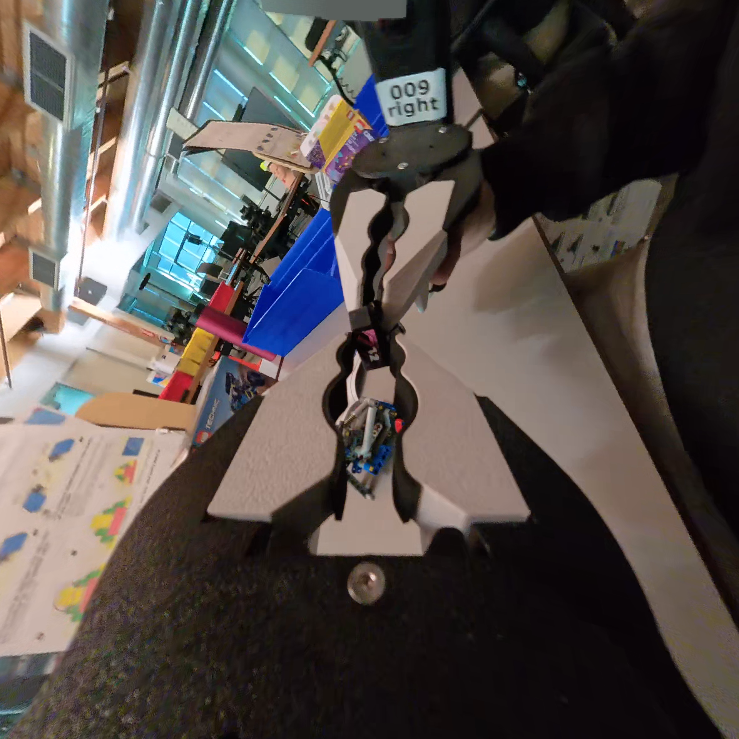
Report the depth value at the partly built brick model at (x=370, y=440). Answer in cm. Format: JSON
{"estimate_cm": 29.2}
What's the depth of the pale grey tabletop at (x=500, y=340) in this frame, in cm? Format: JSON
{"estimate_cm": 27.3}
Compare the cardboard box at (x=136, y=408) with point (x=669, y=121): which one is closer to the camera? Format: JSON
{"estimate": "point (x=669, y=121)"}
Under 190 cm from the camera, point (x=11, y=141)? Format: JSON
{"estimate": false}
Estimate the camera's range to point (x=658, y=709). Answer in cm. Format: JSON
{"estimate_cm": 3.9}
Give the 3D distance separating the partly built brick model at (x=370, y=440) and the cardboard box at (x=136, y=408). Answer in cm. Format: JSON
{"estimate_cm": 47.9}
